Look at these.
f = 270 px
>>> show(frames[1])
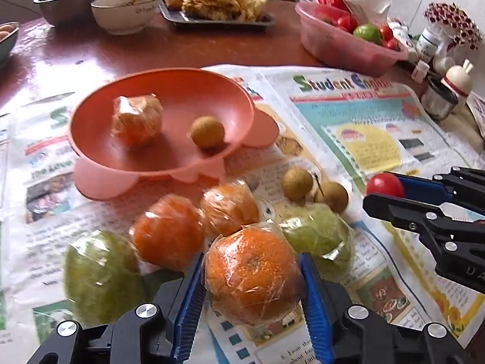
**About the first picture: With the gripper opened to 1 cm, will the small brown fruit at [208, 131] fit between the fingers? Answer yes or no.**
No.

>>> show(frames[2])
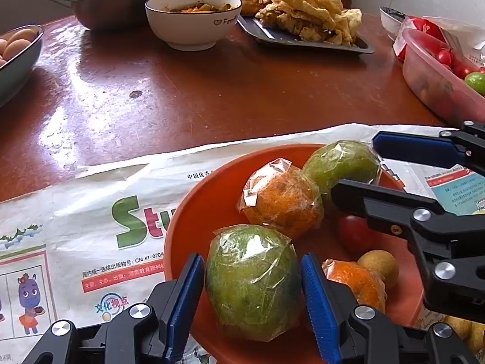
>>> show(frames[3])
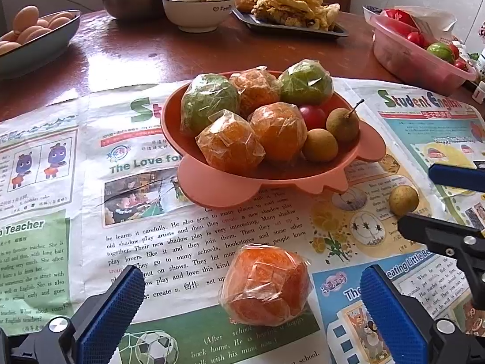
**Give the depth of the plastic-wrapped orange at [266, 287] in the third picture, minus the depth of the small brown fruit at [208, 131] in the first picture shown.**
-9.7 cm.

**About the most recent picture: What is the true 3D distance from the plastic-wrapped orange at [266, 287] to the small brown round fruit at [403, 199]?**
~12.7 cm.

